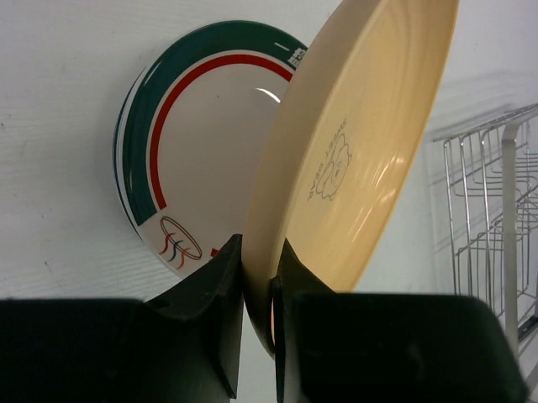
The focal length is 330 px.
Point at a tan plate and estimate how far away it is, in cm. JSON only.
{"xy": [352, 143], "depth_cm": 18.7}
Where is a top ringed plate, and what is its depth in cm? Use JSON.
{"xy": [198, 143], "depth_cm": 24.1}
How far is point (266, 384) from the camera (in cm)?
34.0
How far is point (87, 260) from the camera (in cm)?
23.3
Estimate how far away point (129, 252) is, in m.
0.248
